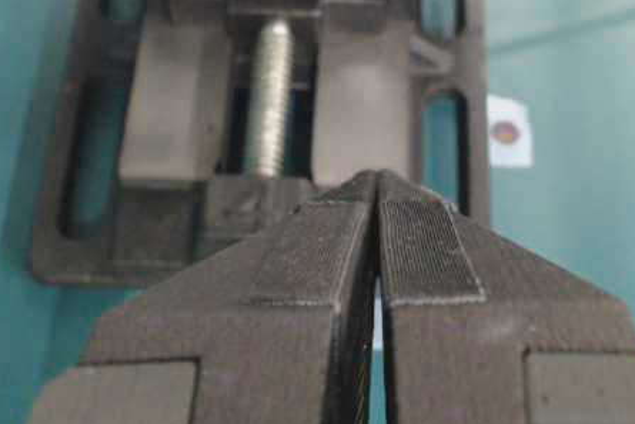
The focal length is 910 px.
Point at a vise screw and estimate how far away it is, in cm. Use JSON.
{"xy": [266, 100], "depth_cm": 29.3}
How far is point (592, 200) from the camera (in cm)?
33.2
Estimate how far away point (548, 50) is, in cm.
36.1
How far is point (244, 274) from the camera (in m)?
0.098
